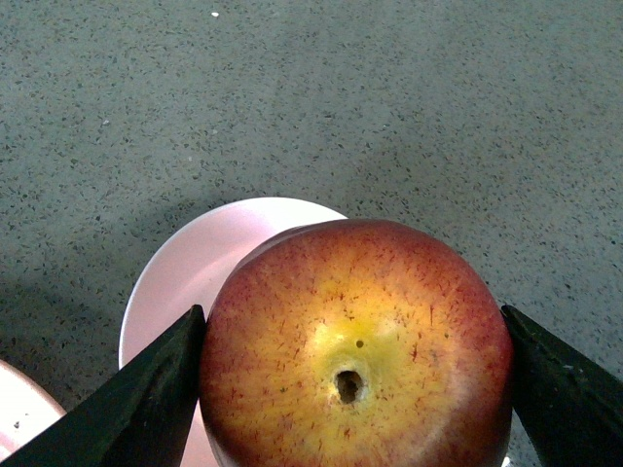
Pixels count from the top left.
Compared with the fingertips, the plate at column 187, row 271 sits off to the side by 6 cm to the left.
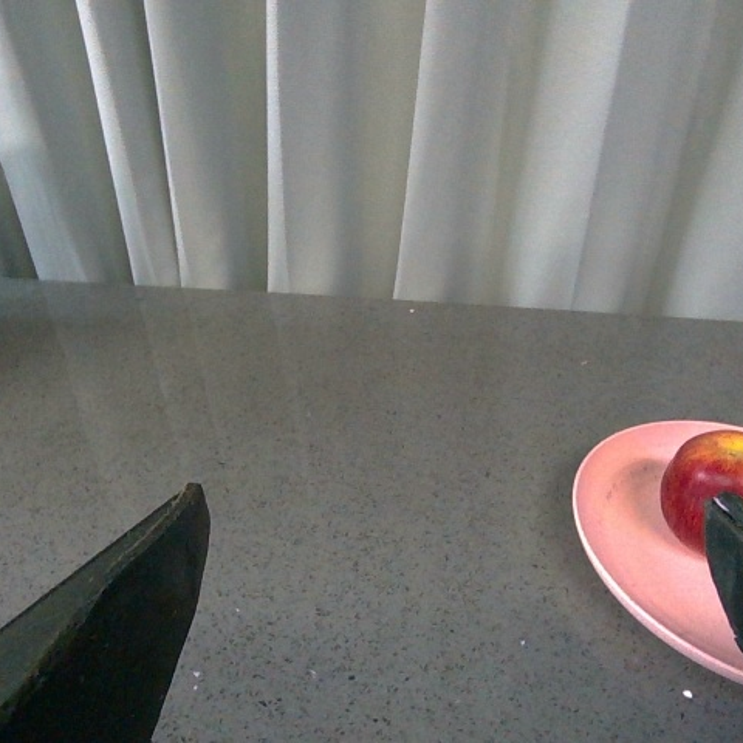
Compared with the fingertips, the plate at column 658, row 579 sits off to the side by 16 cm to the right.
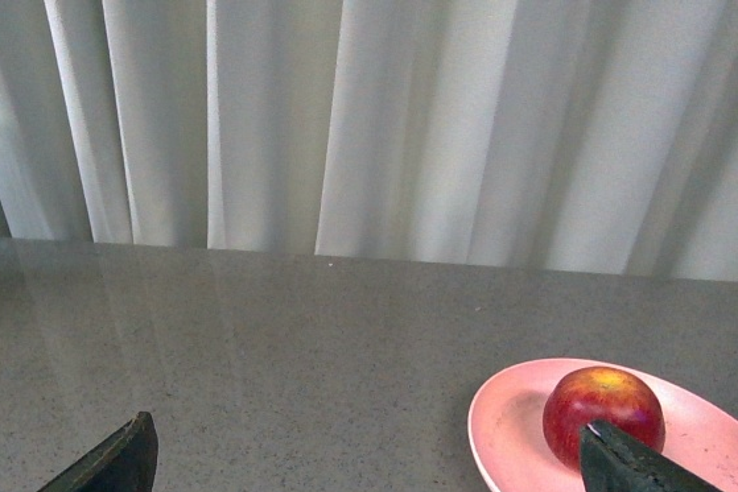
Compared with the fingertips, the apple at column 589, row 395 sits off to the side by 19 cm to the right.
